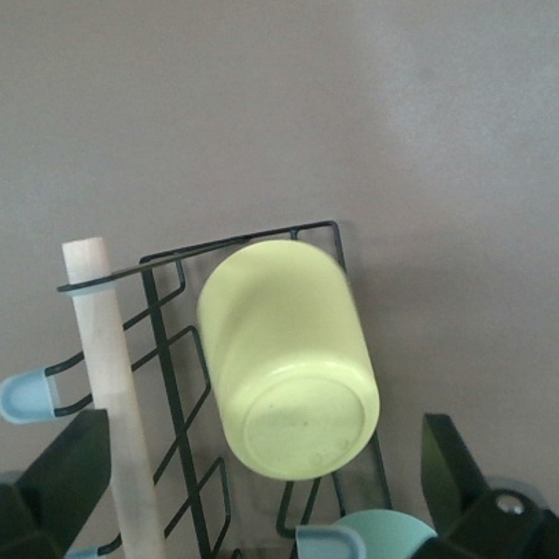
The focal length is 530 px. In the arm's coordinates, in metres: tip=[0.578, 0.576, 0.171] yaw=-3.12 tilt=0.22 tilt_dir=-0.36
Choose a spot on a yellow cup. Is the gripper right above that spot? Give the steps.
Yellow cup: pixel (290, 360)
Where the gripper would land: (281, 408)
Error right in the image: about 0.003 m
Error up in the image: about 0.017 m
Image right, in the arm's axes = (cos(yaw), sin(yaw)) = (cos(-3.12), sin(-3.12)) = (-1.000, -0.022)
Image up, in the arm's axes = (-sin(yaw), cos(yaw)) = (0.022, -1.000)
Move = error right * image right + error up * image up = 0.003 * (-1.000, -0.022) + 0.017 * (0.022, -1.000) = (-0.003, -0.017) m
Goal = tip + move = (0.578, 0.576) + (-0.003, -0.017) = (0.575, 0.559) m
Distance to move = sqrt((-0.003)^2 + (-0.017)^2) = 0.017 m
Lined up (within 0.02 m)? 0.017 < 0.02, so yes
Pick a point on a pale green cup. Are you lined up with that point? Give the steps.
Pale green cup: pixel (397, 536)
Where the gripper would land: (281, 408)
Error right in the image: about 0.037 m
Error up in the image: about -0.082 m
Image right, in the arm's axes = (cos(yaw), sin(yaw)) = (cos(-3.12), sin(-3.12)) = (-1.000, -0.022)
Image up, in the arm's axes = (-sin(yaw), cos(yaw)) = (0.022, -1.000)
Move = error right * image right + error up * image up = 0.037 * (-1.000, -0.022) + (-0.082) * (0.022, -1.000) = (-0.039, 0.081) m
Goal = tip + move = (0.578, 0.576) + (-0.039, 0.081) = (0.539, 0.657) m
Distance to move = sqrt((-0.039)^2 + 0.081^2) = 0.090 m
Lined up (within 0.02 m)? 0.090 >= 0.02, so no
